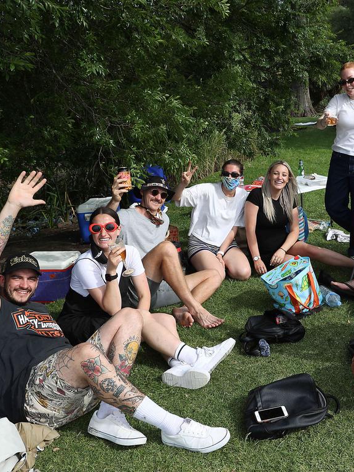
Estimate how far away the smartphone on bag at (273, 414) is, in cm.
317.4
